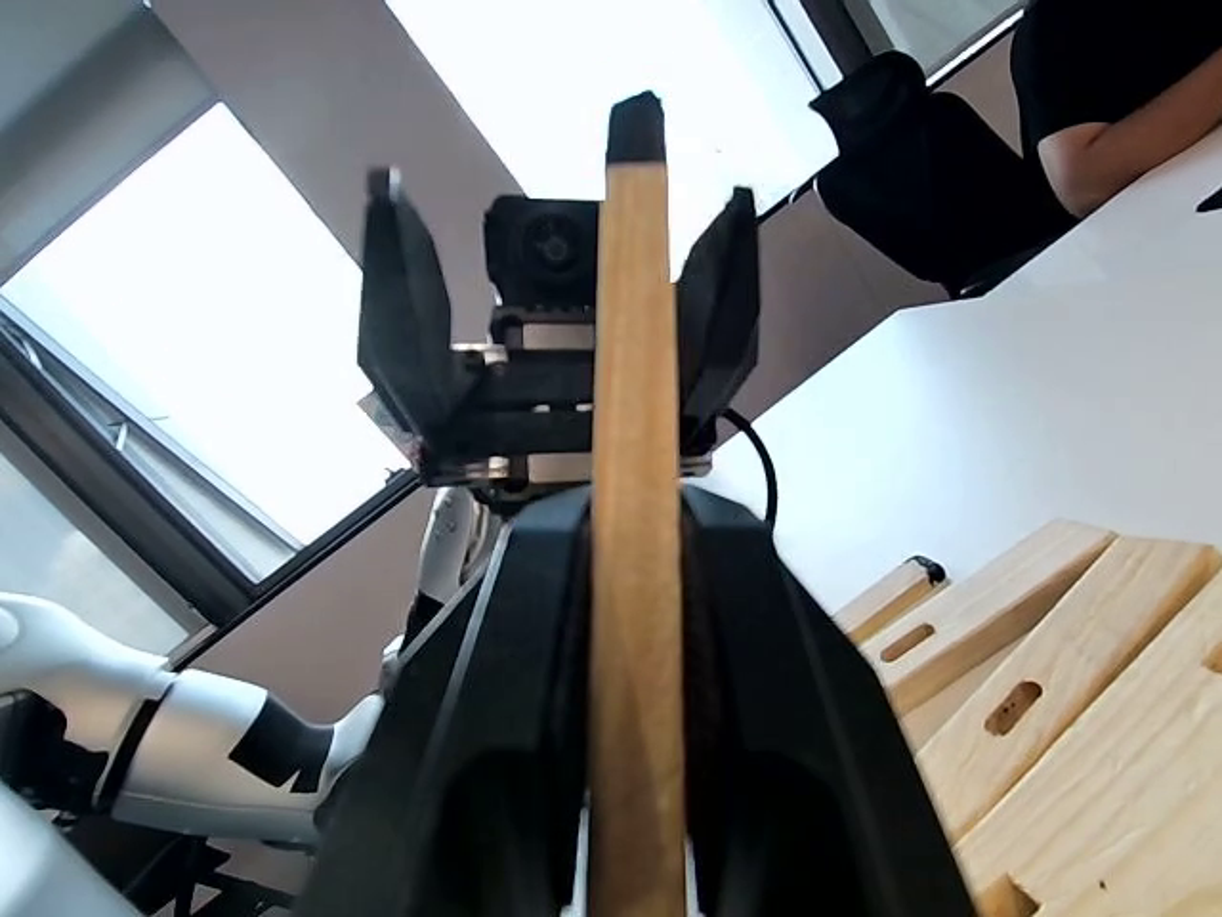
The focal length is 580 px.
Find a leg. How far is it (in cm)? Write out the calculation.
Location: (636, 478)
Edges: (590, 505), (678, 505)
Size in pixels = 678 - 590 = 88 px
True size ≈ 1.2 cm
Depth = focal length · true size / size in pixels = 580 · 1.2 / 88 = 7.9 cm
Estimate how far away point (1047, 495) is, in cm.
35.9
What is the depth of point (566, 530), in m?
0.078
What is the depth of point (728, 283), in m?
0.118
